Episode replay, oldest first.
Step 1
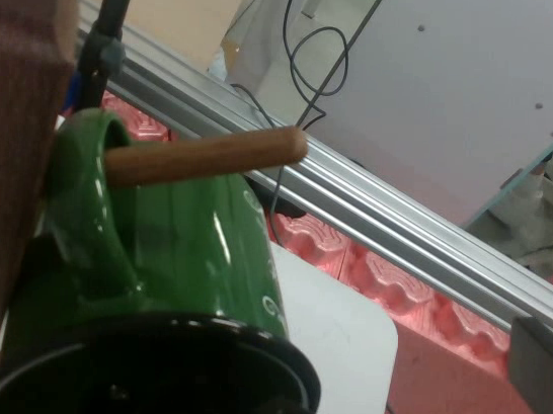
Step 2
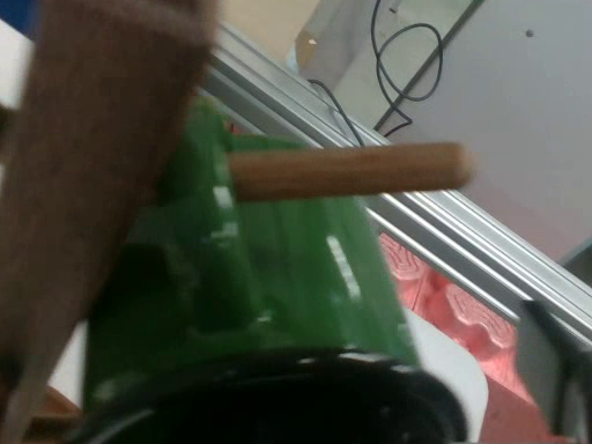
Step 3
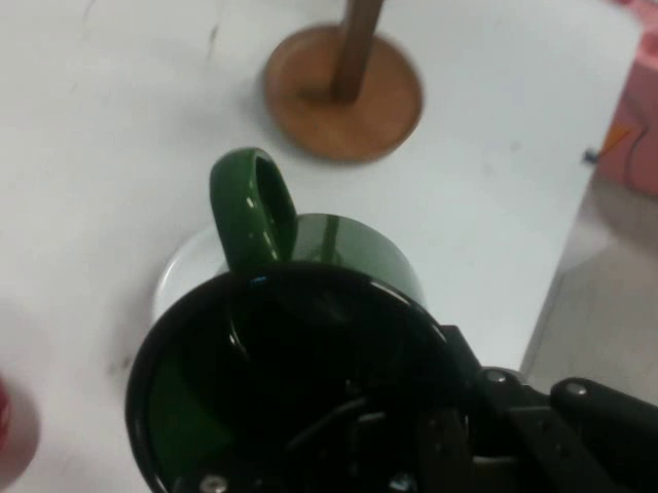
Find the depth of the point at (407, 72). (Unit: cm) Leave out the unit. 60.0
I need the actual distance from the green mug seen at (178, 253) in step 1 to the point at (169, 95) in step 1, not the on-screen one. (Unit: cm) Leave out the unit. 56.9
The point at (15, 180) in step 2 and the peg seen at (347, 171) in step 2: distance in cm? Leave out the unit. 5.6
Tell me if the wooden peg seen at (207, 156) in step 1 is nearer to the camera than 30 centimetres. Yep.
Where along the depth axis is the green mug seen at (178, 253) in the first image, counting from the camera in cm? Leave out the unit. 14.9
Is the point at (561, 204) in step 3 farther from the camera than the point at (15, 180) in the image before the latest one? Yep.
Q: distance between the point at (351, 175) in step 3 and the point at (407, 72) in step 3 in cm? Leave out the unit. 12.5
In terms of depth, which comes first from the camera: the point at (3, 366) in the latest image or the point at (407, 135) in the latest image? point at (3, 366) in the latest image
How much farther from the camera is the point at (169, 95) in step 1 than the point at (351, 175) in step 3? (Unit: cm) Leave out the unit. 13.6
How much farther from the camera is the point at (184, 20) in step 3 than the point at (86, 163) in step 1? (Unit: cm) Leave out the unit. 46.1
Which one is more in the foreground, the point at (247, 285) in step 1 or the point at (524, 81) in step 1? point at (247, 285) in step 1
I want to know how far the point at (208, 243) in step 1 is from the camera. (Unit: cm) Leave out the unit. 15.5
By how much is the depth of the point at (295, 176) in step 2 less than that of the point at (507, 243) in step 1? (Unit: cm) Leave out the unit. 153.5
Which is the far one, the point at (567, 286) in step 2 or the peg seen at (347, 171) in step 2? point at (567, 286) in step 2
